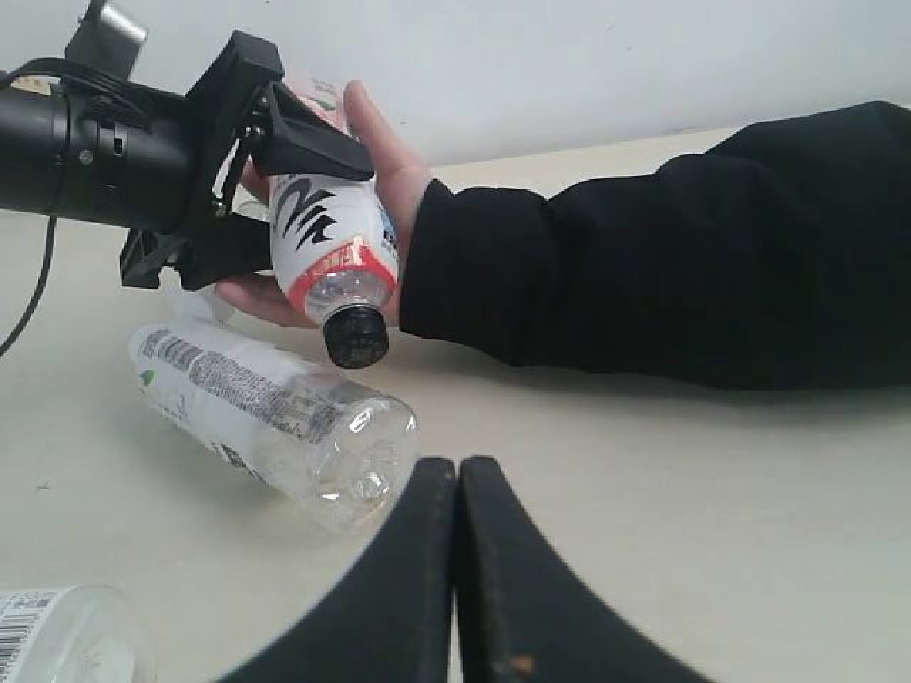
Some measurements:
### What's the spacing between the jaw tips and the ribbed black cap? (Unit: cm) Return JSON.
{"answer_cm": 16.5}

